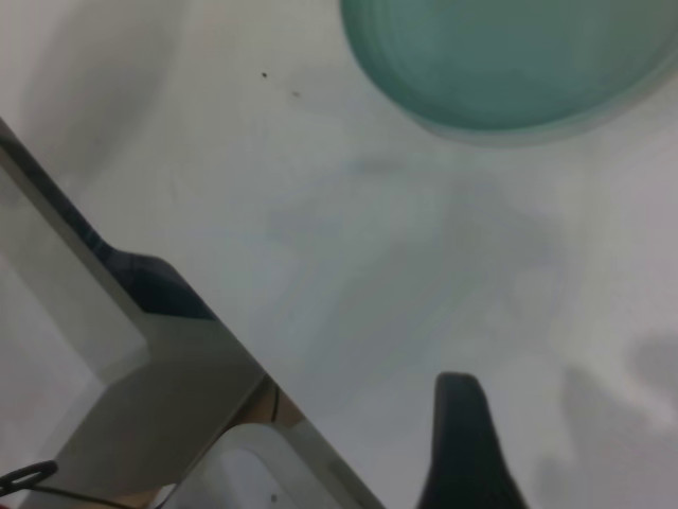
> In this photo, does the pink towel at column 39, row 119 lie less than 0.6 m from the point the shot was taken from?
not in view
> Give the pixel coordinates of a plate.
column 510, row 52
> Is the spot at pixel column 43, row 295 at less than 2 m from the camera?
yes
> How far is the spot at pixel column 440, row 212 from me, looking through this camera? Use m. Number only.
0.350
